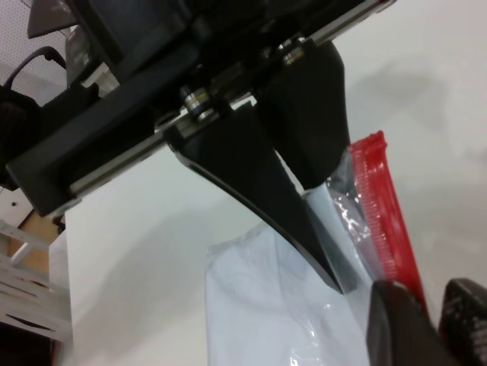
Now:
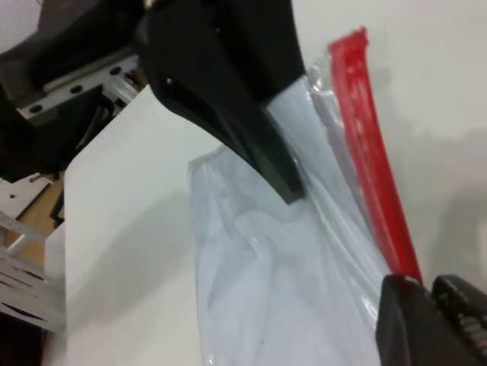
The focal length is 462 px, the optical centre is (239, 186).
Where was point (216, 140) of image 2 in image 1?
hidden
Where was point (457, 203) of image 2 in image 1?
out of view
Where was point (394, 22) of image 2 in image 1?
[427, 10]
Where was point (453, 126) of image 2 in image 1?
out of view
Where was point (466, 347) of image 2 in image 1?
on the gripper
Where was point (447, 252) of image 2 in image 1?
out of view
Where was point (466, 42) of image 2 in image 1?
out of view
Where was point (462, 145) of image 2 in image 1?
out of view
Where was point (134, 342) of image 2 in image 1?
out of view
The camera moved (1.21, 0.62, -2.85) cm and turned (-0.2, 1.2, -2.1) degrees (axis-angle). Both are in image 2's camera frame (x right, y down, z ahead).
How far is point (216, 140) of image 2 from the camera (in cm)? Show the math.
Match in image 1: hidden, so can't triangulate
Estimated depth ≈ 45.9 cm
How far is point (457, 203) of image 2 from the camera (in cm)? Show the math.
Match in image 1: out of view, so can't triangulate
Estimated depth ≈ 26.9 cm
